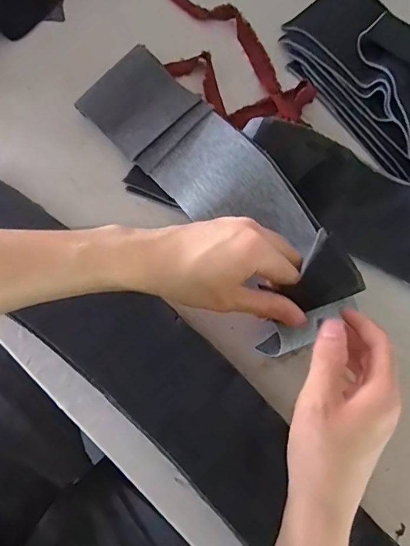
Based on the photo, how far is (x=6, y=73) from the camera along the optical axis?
444 mm

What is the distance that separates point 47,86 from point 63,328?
0.823 ft

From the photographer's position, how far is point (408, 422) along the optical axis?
374 mm

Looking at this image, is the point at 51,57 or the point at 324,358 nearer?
the point at 324,358

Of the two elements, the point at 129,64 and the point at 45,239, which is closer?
the point at 45,239

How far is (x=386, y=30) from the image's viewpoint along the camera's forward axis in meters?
0.39

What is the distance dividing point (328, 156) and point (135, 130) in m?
0.18

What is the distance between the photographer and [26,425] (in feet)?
1.43

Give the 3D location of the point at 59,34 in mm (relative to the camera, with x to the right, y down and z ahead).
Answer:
(-152, -249, 448)

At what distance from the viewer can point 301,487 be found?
10.13 inches

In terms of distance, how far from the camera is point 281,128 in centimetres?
38.5

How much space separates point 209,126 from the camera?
0.41m

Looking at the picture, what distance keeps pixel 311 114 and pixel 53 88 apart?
0.26 m

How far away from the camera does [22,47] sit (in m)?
0.45

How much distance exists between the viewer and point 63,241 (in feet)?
0.91

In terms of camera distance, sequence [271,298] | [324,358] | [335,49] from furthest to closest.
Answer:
[335,49], [271,298], [324,358]

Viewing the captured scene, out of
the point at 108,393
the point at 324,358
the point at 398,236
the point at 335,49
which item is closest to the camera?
the point at 324,358

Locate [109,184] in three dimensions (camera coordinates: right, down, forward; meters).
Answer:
(-0.092, -0.086, 0.418)

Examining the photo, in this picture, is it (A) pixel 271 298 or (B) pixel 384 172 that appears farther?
(B) pixel 384 172

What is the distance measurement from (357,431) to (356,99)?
12.38 inches

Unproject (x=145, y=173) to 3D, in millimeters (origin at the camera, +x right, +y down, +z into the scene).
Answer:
(-57, -95, 410)

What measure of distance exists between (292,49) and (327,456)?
38.4 cm

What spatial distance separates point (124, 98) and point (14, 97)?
117 mm
